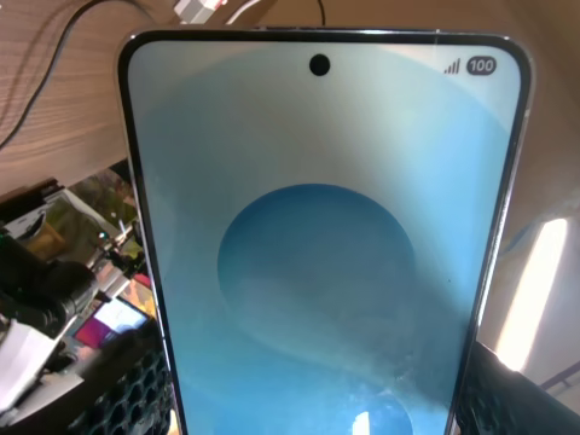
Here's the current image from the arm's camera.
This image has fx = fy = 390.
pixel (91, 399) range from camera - 6.5 cm
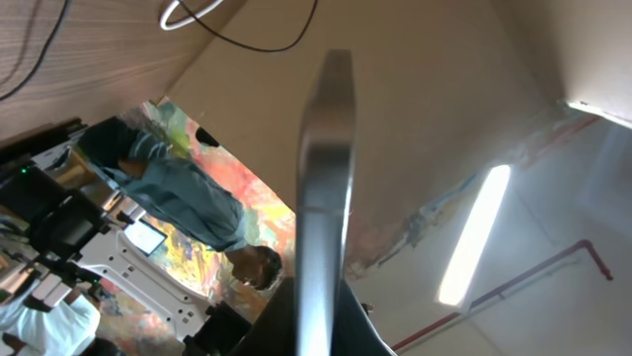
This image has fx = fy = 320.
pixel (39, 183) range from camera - 44.6 cm
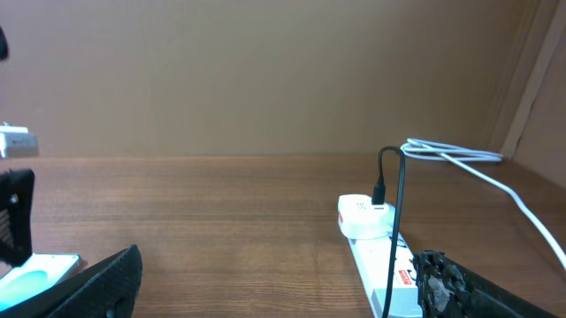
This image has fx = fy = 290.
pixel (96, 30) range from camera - 53.2 cm
